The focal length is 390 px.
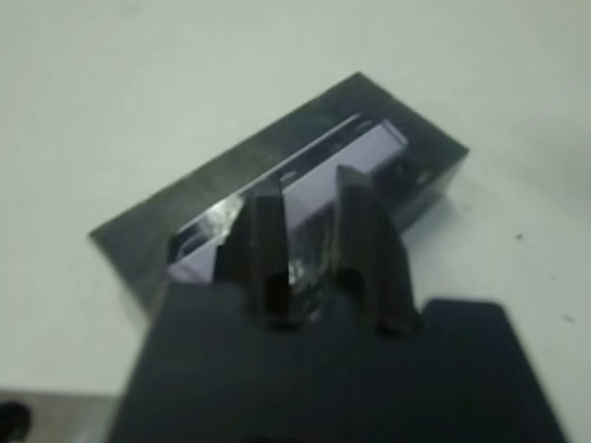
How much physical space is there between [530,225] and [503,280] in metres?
0.03

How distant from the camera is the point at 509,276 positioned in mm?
137

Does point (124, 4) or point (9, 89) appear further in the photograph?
point (124, 4)

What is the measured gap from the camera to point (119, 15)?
8.41 inches

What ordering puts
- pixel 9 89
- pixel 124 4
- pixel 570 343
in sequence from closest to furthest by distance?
1. pixel 570 343
2. pixel 9 89
3. pixel 124 4

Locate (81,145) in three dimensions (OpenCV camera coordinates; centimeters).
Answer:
(-8.8, -3.1, 16.5)

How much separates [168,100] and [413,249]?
4.94 inches

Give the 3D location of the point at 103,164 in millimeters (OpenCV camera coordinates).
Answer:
(-77, -23, 160)

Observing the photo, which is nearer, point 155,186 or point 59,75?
point 155,186

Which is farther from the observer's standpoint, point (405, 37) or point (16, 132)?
point (405, 37)

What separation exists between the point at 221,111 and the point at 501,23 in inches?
6.41

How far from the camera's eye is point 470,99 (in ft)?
0.60

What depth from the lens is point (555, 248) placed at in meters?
0.14

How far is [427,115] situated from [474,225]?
5.8 cm

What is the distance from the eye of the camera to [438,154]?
0.418ft

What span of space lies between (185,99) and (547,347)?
172mm

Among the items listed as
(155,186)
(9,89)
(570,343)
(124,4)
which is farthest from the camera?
(124,4)

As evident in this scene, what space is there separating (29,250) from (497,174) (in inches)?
7.05

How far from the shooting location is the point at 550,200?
0.15m

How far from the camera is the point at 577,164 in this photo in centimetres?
16.2

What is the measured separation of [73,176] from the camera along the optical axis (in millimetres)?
157

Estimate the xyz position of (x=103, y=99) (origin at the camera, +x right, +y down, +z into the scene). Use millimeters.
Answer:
(-87, -55, 180)

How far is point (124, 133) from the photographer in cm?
16.9
